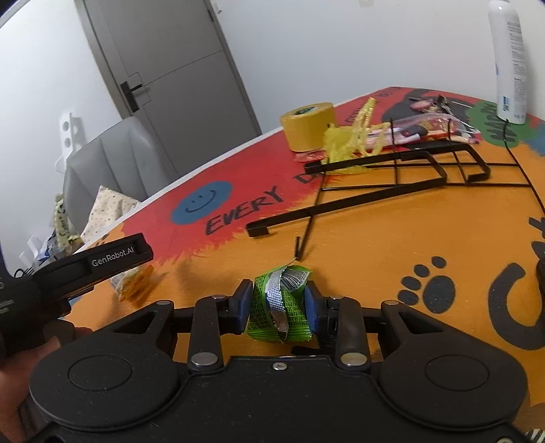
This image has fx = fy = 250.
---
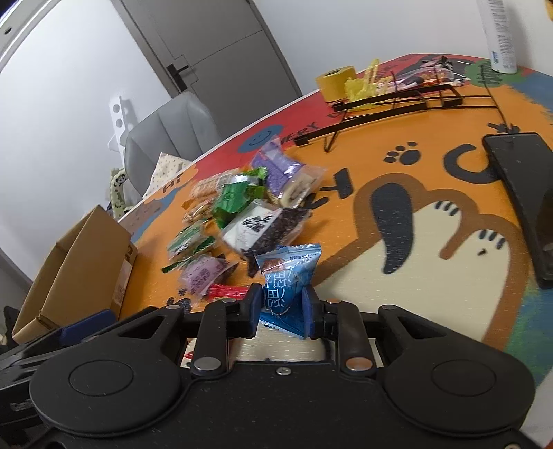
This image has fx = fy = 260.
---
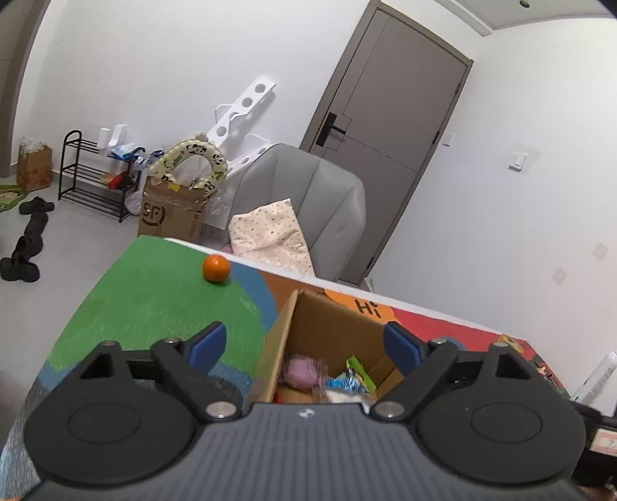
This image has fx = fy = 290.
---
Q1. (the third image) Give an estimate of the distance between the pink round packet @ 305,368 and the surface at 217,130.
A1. I get 1600 mm.

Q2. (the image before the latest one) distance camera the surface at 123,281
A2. Approximately 293 mm.

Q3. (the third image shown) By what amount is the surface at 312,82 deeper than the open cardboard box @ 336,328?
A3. It's 1253 mm deeper.

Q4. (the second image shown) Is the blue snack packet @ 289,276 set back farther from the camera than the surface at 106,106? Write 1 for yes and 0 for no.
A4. 0

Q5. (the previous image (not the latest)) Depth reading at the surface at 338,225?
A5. About 213 mm from the camera.

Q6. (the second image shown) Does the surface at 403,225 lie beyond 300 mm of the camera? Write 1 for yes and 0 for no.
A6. 0

